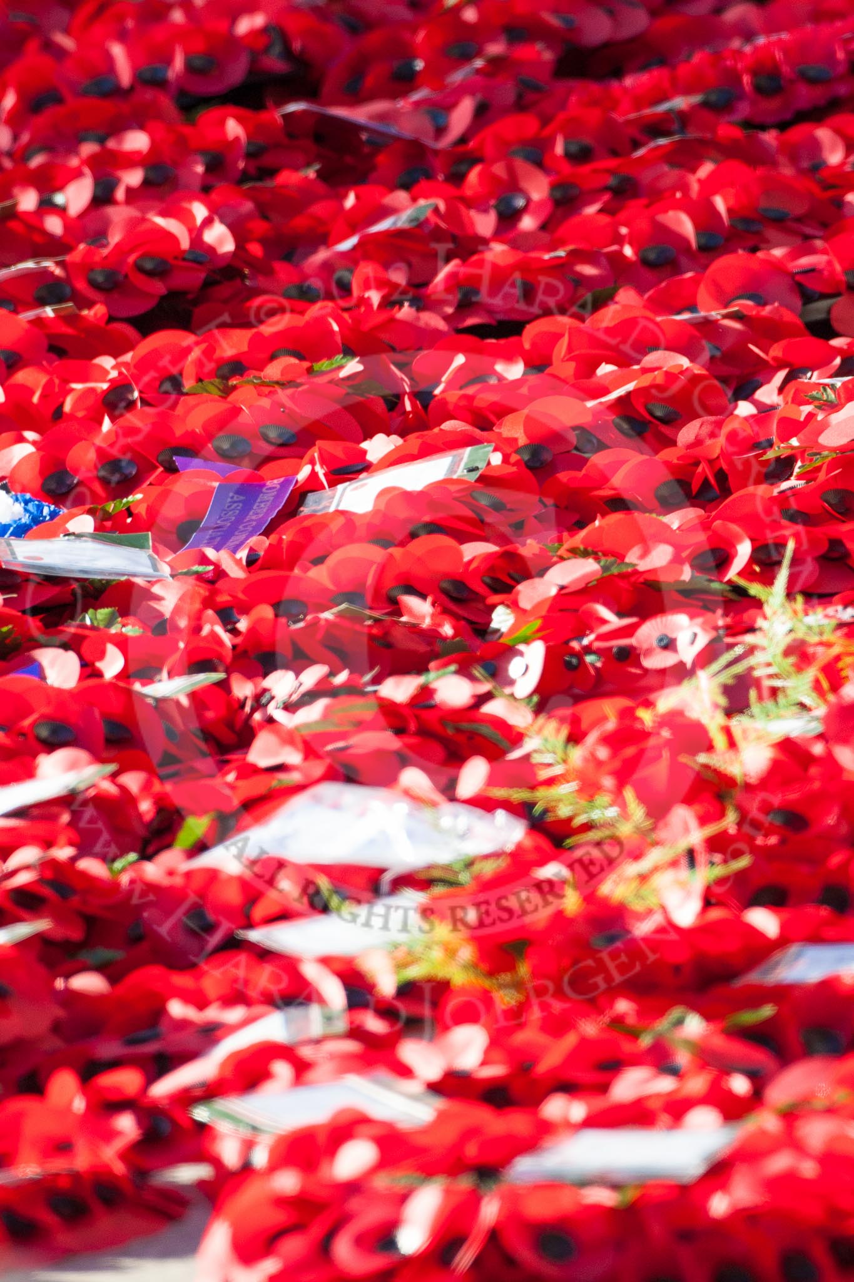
> Camera-to-white card seen at <368, 831> range?
Options: 996 mm | 1400 mm
996 mm
